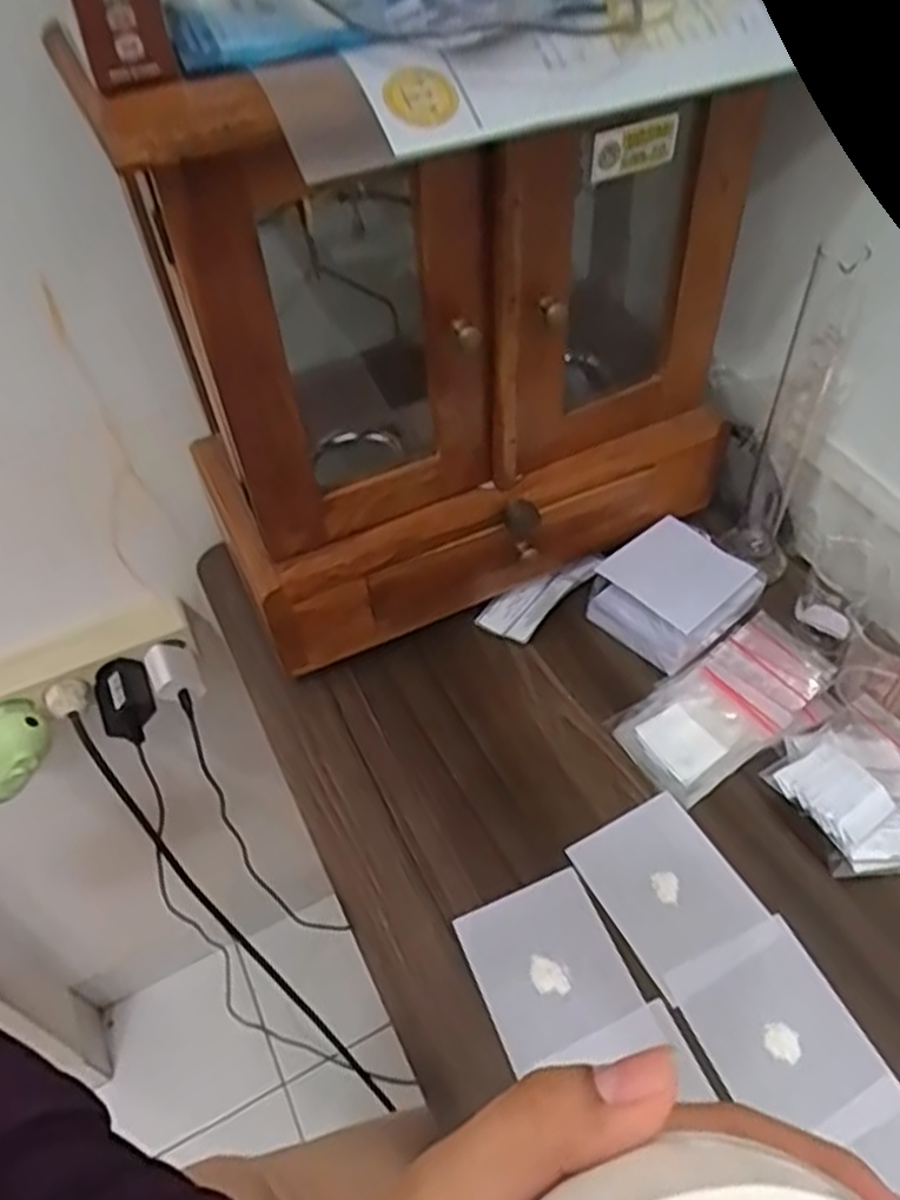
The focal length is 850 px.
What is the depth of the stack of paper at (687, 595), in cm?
65.5
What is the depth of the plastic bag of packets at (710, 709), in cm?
60.5
